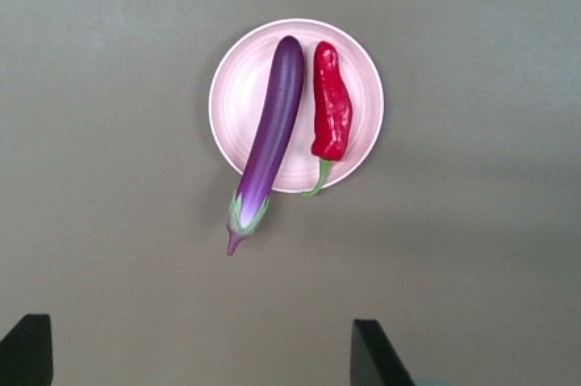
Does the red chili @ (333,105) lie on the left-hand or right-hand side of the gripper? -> Easy: right.
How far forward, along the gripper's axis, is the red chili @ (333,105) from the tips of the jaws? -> The red chili @ (333,105) is 404 mm ahead.
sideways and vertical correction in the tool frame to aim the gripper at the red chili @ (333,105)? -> Move 118 mm right and 83 mm up.
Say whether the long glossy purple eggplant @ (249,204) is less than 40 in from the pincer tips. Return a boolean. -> True
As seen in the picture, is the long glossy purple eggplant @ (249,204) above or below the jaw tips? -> The long glossy purple eggplant @ (249,204) appears above the jaw tips in the picture.
